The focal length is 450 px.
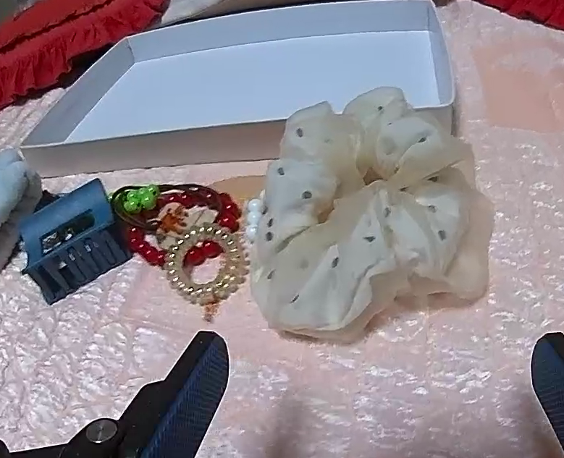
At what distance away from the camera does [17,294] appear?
0.809 ft

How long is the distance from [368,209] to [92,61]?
0.45 m

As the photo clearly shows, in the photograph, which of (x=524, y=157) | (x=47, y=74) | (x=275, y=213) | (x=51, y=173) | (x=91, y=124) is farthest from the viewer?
(x=47, y=74)

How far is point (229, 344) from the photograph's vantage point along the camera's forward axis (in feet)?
0.63

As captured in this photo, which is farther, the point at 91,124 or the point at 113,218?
the point at 91,124

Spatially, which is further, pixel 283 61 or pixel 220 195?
pixel 283 61

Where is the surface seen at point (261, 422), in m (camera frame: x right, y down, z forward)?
(-0.011, 0.075, 0.163)

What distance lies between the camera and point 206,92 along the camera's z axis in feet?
1.21

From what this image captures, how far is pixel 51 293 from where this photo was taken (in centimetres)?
23.3

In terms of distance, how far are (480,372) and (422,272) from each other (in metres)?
0.05

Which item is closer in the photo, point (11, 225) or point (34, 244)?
point (34, 244)

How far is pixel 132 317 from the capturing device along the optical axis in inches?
8.52

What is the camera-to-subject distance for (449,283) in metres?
0.17

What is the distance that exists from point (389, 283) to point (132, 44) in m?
0.43

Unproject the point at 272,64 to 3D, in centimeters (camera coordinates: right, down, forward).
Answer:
(-1.2, -14.7, 38.4)

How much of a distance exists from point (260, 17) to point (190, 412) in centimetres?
40.8

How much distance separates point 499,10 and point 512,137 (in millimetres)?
242

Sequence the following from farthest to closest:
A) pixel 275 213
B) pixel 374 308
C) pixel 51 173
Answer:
pixel 51 173 > pixel 275 213 > pixel 374 308

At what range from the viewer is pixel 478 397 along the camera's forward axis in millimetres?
148

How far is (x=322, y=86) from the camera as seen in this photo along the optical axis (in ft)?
1.10

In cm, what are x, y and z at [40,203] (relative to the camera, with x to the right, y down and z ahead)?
(-17.3, -1.6, 28.2)

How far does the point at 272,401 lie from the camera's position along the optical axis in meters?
0.17

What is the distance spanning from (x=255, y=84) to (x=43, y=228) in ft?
0.68
